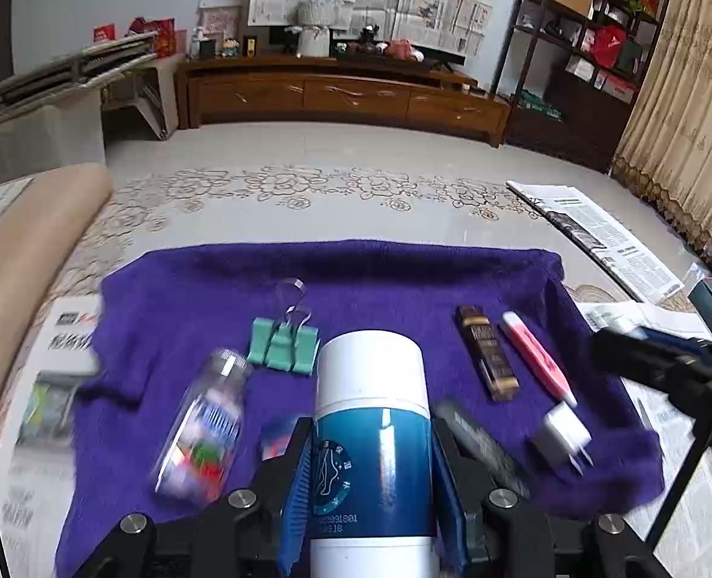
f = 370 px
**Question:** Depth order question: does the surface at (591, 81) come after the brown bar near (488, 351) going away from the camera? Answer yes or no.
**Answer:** Yes

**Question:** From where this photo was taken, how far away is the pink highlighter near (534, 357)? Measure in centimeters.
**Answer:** Around 24.1 cm

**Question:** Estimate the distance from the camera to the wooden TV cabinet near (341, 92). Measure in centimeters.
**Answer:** Around 174.9 cm

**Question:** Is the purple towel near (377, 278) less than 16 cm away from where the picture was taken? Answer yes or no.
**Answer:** No

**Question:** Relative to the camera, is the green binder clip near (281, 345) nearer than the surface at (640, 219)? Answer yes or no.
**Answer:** Yes

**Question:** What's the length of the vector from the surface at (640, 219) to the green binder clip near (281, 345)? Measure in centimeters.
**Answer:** Around 243.9 cm

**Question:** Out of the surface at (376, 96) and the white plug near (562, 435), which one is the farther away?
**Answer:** The surface at (376, 96)

